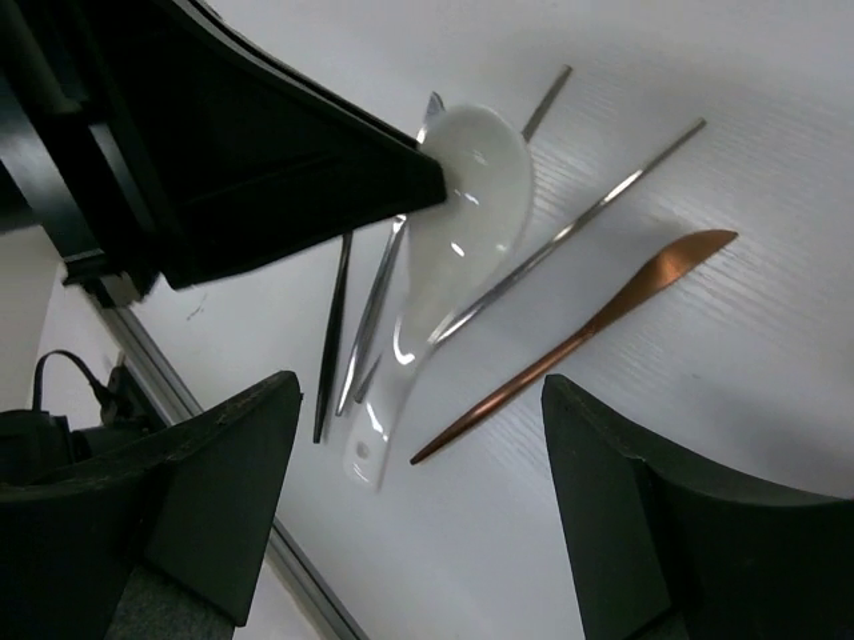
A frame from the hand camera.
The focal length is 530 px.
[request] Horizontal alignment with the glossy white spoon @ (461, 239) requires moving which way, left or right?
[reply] right
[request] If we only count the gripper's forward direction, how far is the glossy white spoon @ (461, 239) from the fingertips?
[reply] around 2.1 inches
